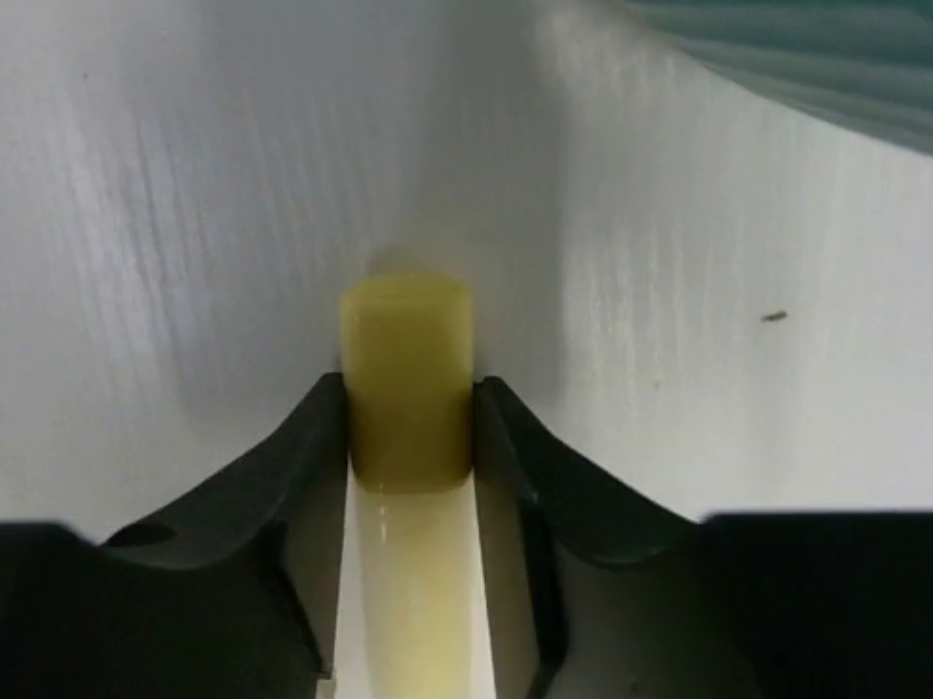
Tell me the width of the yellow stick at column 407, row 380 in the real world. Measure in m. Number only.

0.022

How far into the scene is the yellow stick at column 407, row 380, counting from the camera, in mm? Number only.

130

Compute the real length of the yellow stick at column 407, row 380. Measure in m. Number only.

0.040

